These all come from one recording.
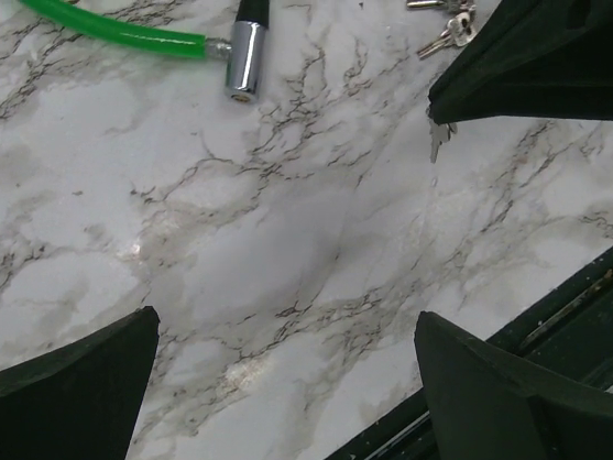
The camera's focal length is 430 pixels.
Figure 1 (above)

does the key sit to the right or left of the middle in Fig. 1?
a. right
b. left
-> a. right
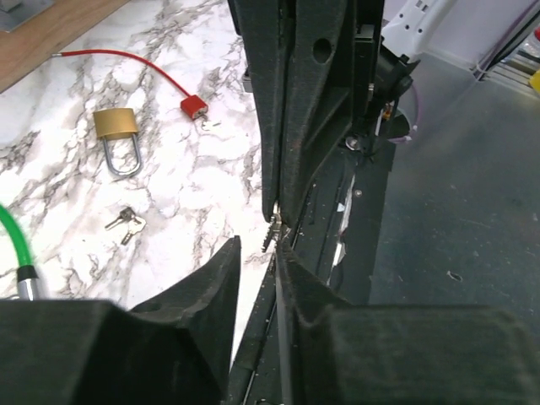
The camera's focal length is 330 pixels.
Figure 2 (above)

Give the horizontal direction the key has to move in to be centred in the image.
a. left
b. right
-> b. right
